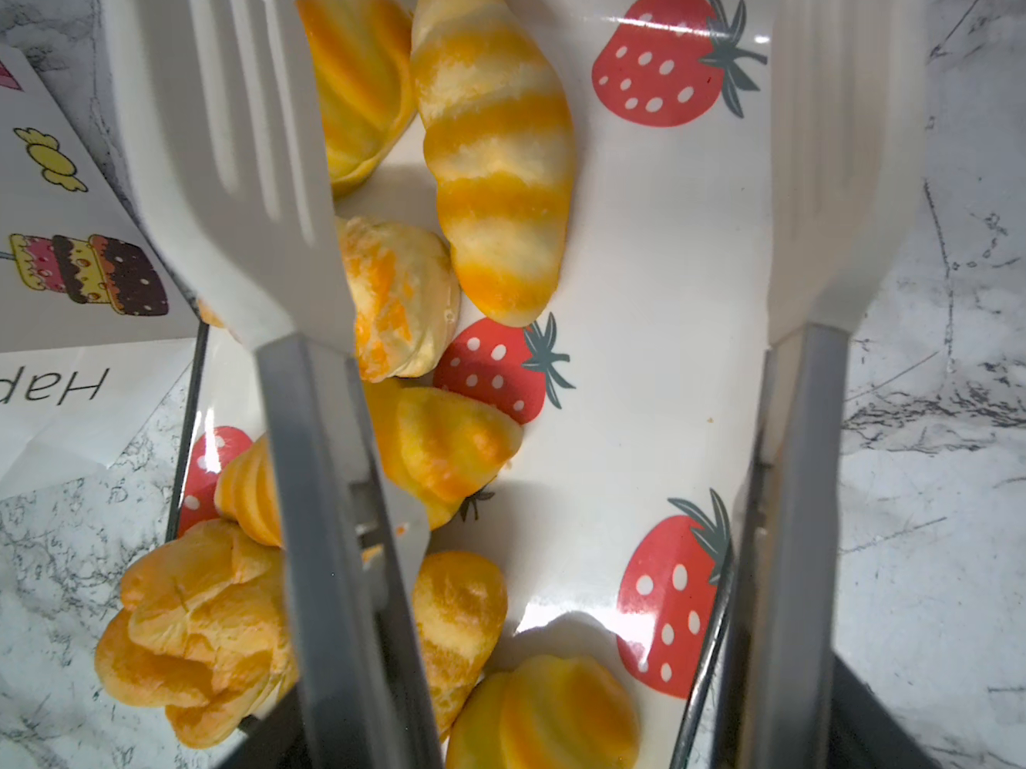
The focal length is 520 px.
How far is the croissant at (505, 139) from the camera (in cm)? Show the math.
Physical span ≈ 5.7 cm
Edges: (423, 151), (572, 130)
Apparent span = sqrt((572 - 423)^2 + (151 - 130)^2) = 150 px
Distance from the camera = focal length * physical span / apparent span = 520 * 5.7 / 150 = 19.8 cm
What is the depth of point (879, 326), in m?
0.186
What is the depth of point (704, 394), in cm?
20.1
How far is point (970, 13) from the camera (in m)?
0.175
